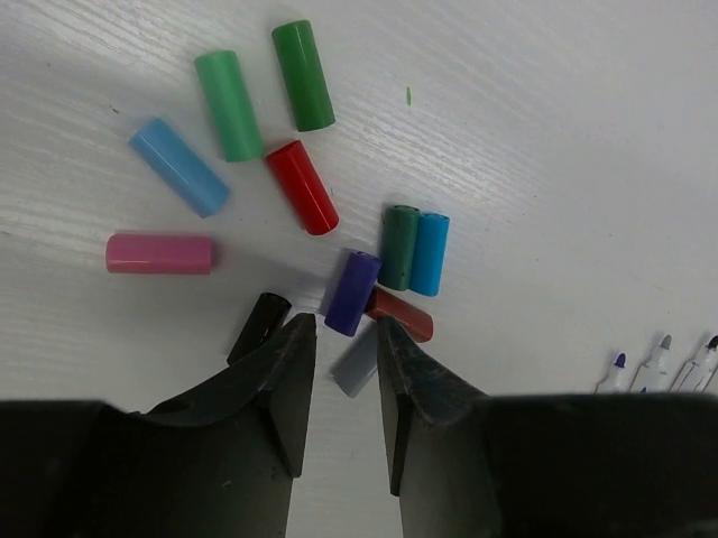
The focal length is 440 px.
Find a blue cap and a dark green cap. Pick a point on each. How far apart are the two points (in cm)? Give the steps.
Blue cap: at (158, 145), depth ≈ 12.4 cm
Dark green cap: at (295, 45), depth ≈ 12.5 cm
Gap across the image ≈ 4.9 cm
Depth gap = 12.5 - 12.4 = 0.1 cm
Total distance = sqrt(gap across the image^2 + depth gap^2) = sqrt(4.9^2 + 0.1^2) = 4.9 cm
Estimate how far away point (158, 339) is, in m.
0.151
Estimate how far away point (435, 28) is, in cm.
14.4
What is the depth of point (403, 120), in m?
0.151
